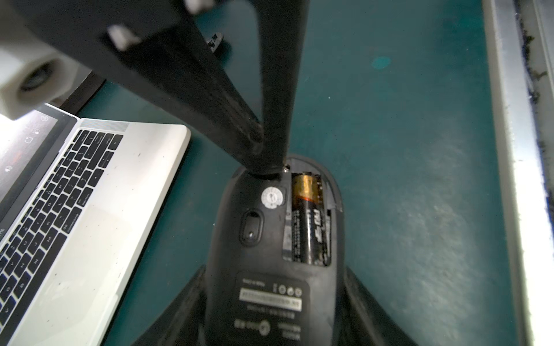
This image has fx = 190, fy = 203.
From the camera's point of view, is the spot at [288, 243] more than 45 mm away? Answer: Yes.
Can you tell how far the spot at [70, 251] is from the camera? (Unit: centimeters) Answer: About 16.5 cm.
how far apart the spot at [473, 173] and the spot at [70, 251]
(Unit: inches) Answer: I get 11.3 in.
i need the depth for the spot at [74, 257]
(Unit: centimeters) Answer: 16.1 cm from the camera.
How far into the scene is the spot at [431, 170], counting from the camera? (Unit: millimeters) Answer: About 100 mm from the camera.
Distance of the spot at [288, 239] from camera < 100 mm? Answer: Yes.
